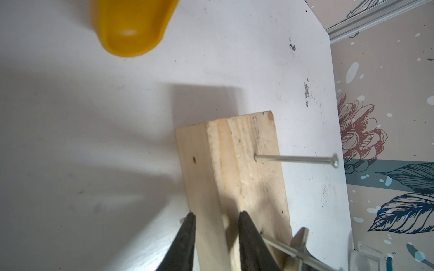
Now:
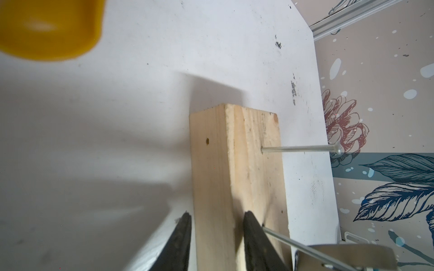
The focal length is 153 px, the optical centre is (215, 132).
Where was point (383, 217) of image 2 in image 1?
[401, 228]
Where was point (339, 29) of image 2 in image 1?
[358, 32]
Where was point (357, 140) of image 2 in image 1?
[373, 146]
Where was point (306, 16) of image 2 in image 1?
[322, 19]
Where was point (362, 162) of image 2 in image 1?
[379, 170]
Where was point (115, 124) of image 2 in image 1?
[149, 109]
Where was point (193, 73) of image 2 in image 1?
[212, 70]
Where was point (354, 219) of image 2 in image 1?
[369, 229]
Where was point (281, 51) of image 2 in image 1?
[295, 53]
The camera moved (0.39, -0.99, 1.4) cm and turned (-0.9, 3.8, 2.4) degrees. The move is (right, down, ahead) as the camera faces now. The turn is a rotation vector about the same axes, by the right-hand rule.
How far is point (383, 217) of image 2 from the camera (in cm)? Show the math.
Match in image 1: (401, 228)
Lens distortion: small, but non-square pixels can throw off triangulation
Depth ≈ 47.9 cm
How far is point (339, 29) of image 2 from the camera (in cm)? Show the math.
Match in image 1: (358, 32)
Lens distortion: small, but non-square pixels can throw off triangulation
Depth ≈ 52.8 cm
